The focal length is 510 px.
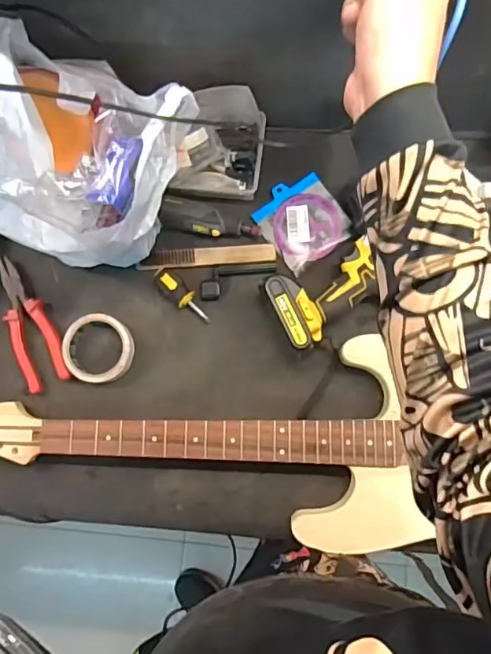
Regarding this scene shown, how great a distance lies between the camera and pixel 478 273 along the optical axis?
0.339m

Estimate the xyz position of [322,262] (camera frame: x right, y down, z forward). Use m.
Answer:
(0.109, -0.091, 0.731)

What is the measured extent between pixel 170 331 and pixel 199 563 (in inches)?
36.93

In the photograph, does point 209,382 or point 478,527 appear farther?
point 209,382

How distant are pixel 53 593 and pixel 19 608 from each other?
0.092m

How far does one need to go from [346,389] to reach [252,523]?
0.224m

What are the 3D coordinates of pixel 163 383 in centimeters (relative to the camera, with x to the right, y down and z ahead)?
(-11.5, 7.9, 71.9)

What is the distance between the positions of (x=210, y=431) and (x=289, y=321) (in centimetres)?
17.5

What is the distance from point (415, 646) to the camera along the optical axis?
25.4 centimetres

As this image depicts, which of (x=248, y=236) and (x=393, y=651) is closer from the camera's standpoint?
(x=393, y=651)

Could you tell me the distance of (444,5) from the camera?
0.378m

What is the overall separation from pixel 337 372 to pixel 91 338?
0.353m

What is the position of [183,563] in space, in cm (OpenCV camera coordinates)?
(-17.1, 65.7, 141.9)

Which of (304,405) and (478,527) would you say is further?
(304,405)

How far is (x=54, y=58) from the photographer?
56.7 centimetres

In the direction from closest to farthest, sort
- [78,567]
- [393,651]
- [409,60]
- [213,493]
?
[393,651] → [409,60] → [213,493] → [78,567]

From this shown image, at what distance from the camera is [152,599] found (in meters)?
1.414

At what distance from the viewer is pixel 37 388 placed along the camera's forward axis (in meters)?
0.717

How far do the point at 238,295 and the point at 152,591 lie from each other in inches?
42.21

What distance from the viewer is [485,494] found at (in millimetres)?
281

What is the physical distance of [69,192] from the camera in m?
0.511

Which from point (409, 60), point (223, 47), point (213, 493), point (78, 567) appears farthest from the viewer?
point (78, 567)

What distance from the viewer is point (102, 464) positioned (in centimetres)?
68.2
